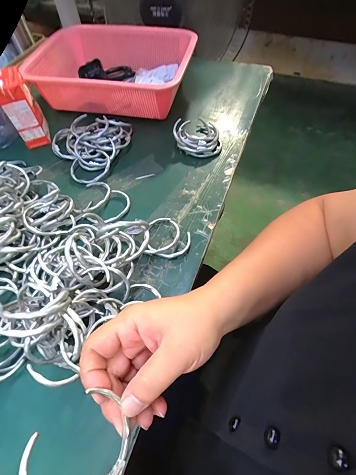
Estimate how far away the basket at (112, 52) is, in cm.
52.6
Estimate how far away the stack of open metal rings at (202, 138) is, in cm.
46.1
